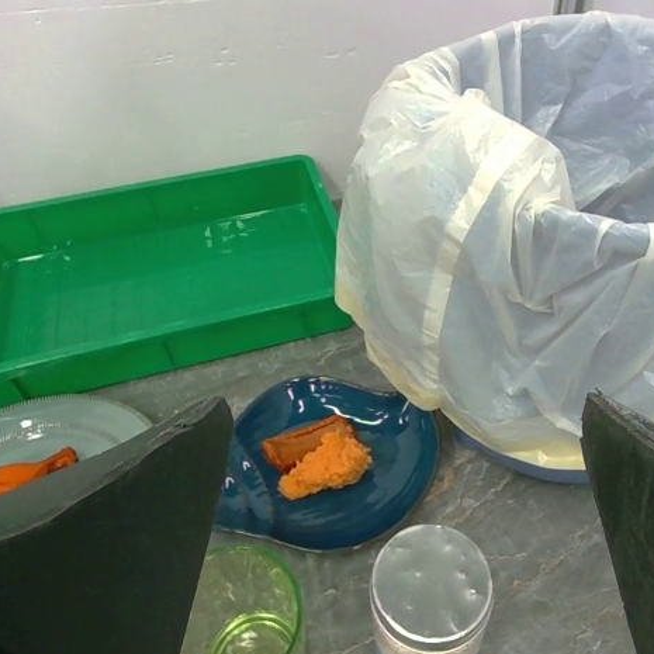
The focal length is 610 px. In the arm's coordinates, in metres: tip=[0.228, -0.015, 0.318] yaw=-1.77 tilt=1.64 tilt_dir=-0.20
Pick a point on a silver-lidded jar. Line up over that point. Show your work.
Silver-lidded jar: pixel (431, 575)
Going straight down, the gripper lands at: (411, 631)
Offset right in the picture ~ 0.009 m
Offset up in the picture ~ 0.024 m
Picture right, in the arm's axes = (cos(yaw), sin(yaw)) = (cos(-1.77), sin(-1.77)) = (-0.198, -0.980)
Picture up, in the arm's axes = (-sin(yaw), cos(yaw)) = (0.980, -0.198)
Move = offset right * picture right + offset up * picture up = 0.009 * (-0.198, -0.980) + 0.024 * (0.980, -0.198) = (0.022, -0.014) m
Target = tip + move = (0.228, -0.015) + (0.022, -0.014) = (0.250, -0.029) m
Distance to move = sqrt(0.022**2 + (-0.014)**2) = 0.026 m
Lined up to begin with (within 0.02 m)? 0.026 >= 0.02, so no
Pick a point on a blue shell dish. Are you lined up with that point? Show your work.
Blue shell dish: pixel (348, 516)
Going straight down, the gripper lands at: (411, 631)
Offset right in the picture ~ -0.048 m
Offset up in the picture ~ 0.124 m
Picture right, in the arm's axes = (cos(yaw), sin(yaw)) = (cos(-1.77), sin(-1.77)) = (-0.198, -0.980)
Picture up, in the arm's axes = (-sin(yaw), cos(yaw)) = (0.980, -0.198)
Move = offset right * picture right + offset up * picture up = -0.048 * (-0.198, -0.980) + 0.124 * (0.980, -0.198) = (0.131, 0.022) m
Target = tip + move = (0.228, -0.015) + (0.131, 0.022) = (0.359, 0.007) m
Distance to move = sqrt(0.131**2 + 0.022**2) = 0.133 m
Lined up (within 0.02 m)? 0.133 >= 0.02, so no
